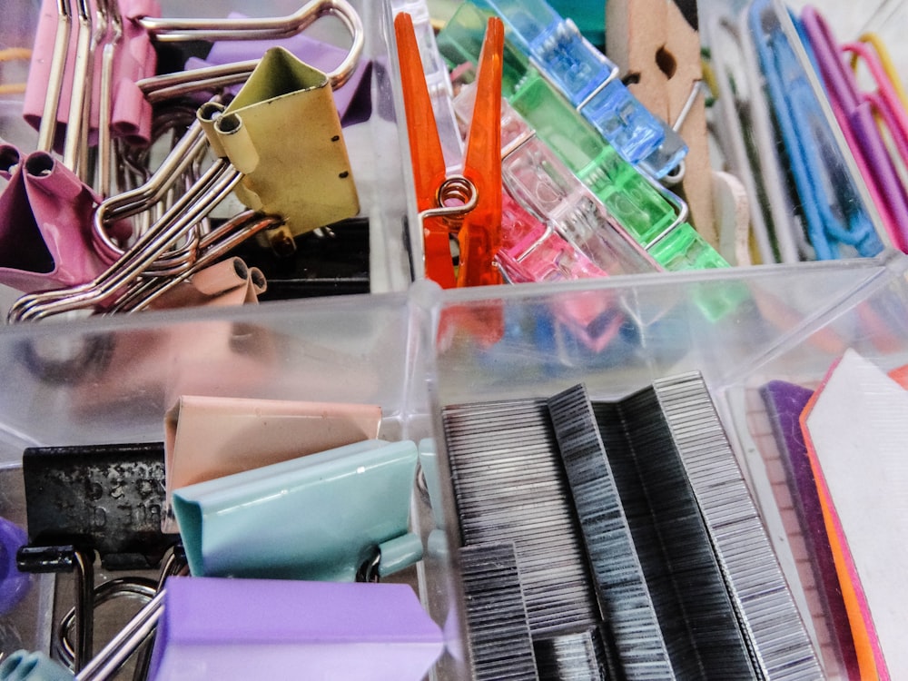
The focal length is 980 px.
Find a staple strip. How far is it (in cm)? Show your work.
Location: (520, 505)
Endpoints: (477, 405), (575, 628)
Span in the image = sqrt((575 - 477)^2 + (628 - 405)^2) = 244 px
Physical span ≈ 2.7 cm
Distance from the camera = focal length * physical span / span in the image = 980 * 2.7 / 244 = 10.8 cm
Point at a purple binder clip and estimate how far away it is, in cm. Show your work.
Location: (307, 54)
Endpoints: (214, 43), (369, 88)
Span in the image = sqrt((369 - 214)^2 + (88 - 43)^2) = 161 px
Physical span ≈ 2.2 cm
Distance from the camera = focal length * physical span / span in the image = 980 * 2.2 / 161 = 13.4 cm
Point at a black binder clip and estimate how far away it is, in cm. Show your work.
Location: (94, 526)
Endpoints: (78, 669), (102, 446)
Span in the image = sqrt((102 - 78)^2 + (669 - 446)^2) = 224 px
Physical span ≈ 2.5 cm
Distance from the camera = focal length * physical span / span in the image = 980 * 2.5 / 224 = 10.9 cm
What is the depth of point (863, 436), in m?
0.11
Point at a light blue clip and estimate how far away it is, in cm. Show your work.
Location: (306, 516)
Endpoints: (181, 534), (409, 501)
Span in the image = sqrt((409 - 181)^2 + (534 - 501)^2) = 230 px
Physical span ≈ 2.4 cm
Distance from the camera = focal length * physical span / span in the image = 980 * 2.4 / 230 = 10.2 cm
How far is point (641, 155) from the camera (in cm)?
13.3
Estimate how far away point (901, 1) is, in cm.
15.2
